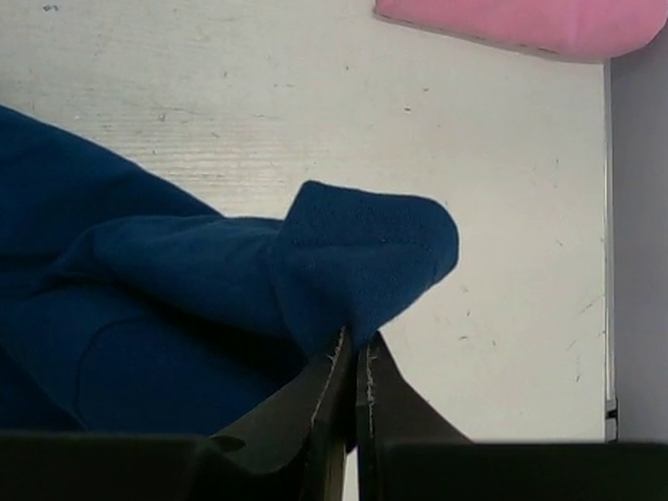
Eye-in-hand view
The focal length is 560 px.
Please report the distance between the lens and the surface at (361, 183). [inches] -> 15.4 in.
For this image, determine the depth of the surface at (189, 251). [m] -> That's 0.198 m.
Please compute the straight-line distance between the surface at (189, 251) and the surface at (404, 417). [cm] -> roughly 12.9 cm
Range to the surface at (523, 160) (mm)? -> Roughly 438 mm from the viewpoint.
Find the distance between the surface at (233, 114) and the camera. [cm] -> Roughly 36.0 cm.
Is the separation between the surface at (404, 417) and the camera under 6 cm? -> no
